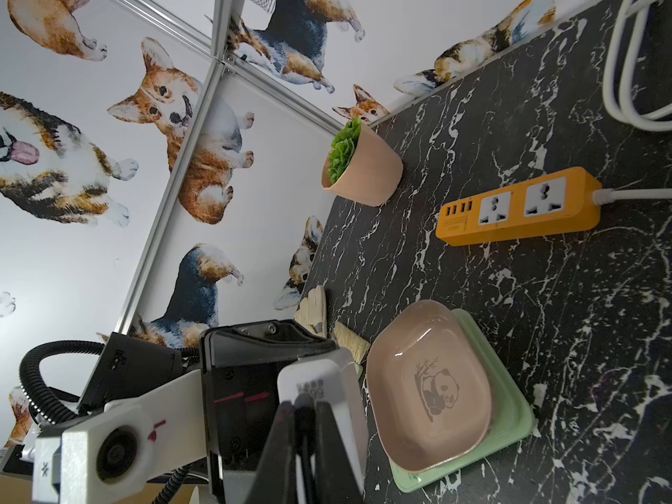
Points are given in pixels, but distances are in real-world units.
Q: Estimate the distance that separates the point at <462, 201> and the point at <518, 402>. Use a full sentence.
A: A string stretched from the point at <462, 201> to the point at <518, 402> would measure 22.2 centimetres.
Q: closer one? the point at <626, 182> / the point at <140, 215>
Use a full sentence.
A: Between the point at <626, 182> and the point at <140, 215>, the lens is nearest to the point at <626, 182>.
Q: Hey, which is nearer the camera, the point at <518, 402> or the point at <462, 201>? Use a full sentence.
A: Of the point at <462, 201> and the point at <518, 402>, the one nearer the lens is the point at <518, 402>.
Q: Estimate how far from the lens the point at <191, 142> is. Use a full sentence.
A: The z-distance from the camera to the point at <191, 142> is 69.4 centimetres.
